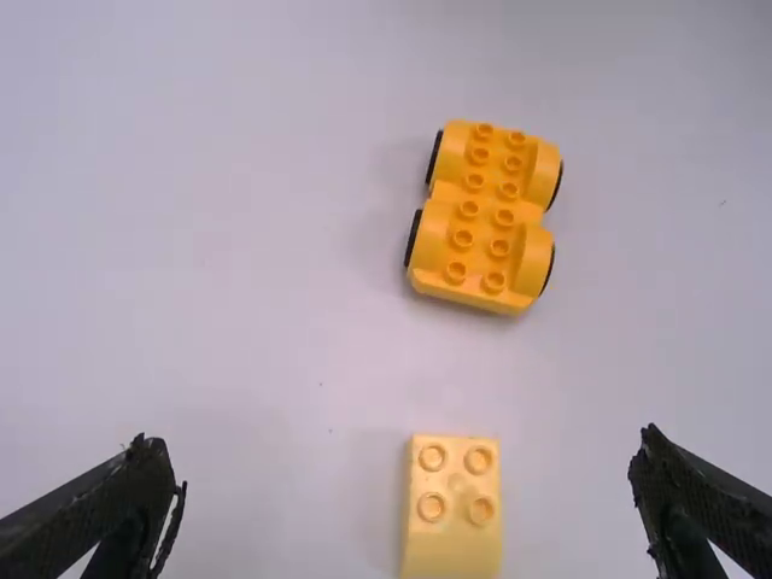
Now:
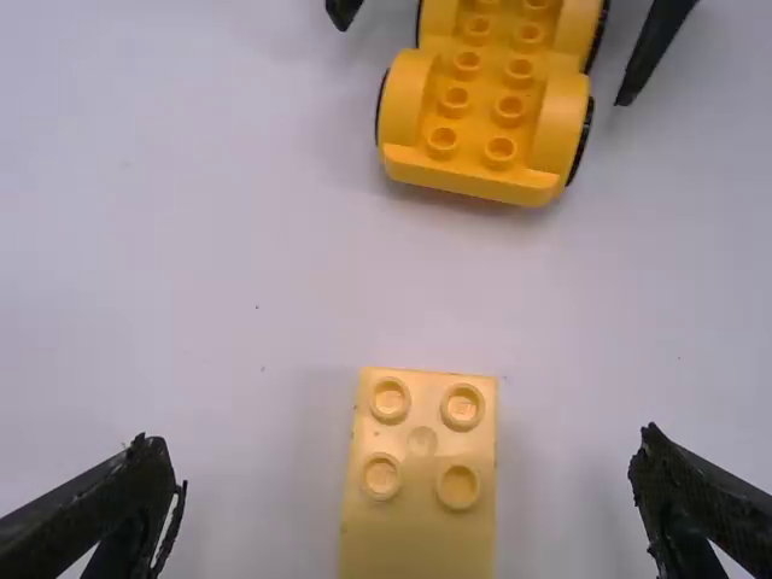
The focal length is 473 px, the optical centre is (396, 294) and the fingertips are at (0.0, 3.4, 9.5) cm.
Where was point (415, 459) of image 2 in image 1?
[453, 495]
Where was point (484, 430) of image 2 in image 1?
[494, 474]
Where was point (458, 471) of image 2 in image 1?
[481, 501]
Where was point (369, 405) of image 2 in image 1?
[420, 461]
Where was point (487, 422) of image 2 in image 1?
[495, 469]
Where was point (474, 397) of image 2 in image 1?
[486, 453]
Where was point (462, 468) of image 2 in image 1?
[483, 500]
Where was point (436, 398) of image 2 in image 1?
[462, 455]
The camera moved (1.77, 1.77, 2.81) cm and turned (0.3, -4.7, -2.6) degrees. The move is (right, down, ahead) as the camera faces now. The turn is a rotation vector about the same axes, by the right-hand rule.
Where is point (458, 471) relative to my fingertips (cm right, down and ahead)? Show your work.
In image 1: (481, 501)
Lens distortion: small
With the camera's turn undone = (481, 501) rotated by (-0.3, 4.7, 2.6) degrees = (512, 512)
Shift in x = 512 - 458 = 54 px
Pixels from centre = 512 - 396 = 116 px
Depth = (focal length × move right - pixels from centre × move ahead) / shift = (473 × 1.77 - 116 × 2.81) / 54 = (837.21 - 325.96) / 54 = 511.25 / 54 = 9.5 cm
Right of the camera = (x - centre x) × depth / focal length = (458 - 396) × 9.5 / 473 = 1.2 cm
Down from the camera = (y - centre y) × depth / focal length = (471 - 294) × 9.5 / 473 = 3.6 cm
Offset = (right, down, depth) - fingertips = (1.2, 3.6, 9.5) - (0.0, 3.4, 9.5) = (1.2, 0.2, 0.0) cm
Between the fingers? yes
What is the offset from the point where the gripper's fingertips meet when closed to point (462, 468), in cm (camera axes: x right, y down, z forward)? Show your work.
In image 1: (483, 500)
Lens distortion: small
With the camera's turn undone = (483, 500) rotated by (-0.3, 4.7, 2.6) degrees = (514, 511)
Shift in x = 514 - 462 = 52 px
Pixels from centre = 514 - 396 = 118 px
Depth = (focal length × move right - pixels from centre × move ahead) / shift = (473 × 1.77 - 118 × 2.81) / 52 = (837.21 - 331.58) / 52 = 505.63 / 52 = 9.7 cm
Right of the camera = (x - centre x) × depth / focal length = (462 - 396) × 9.7 / 473 = 1.4 cm
Down from the camera = (y - centre y) × depth / focal length = (468 - 294) × 9.7 / 473 = 3.6 cm
Offset = (right, down, depth) - fingertips = (1.4, 3.6, 9.7) - (0.0, 3.4, 9.5) = (1.4, 0.2, 0.2) cm
Between the fingers? yes
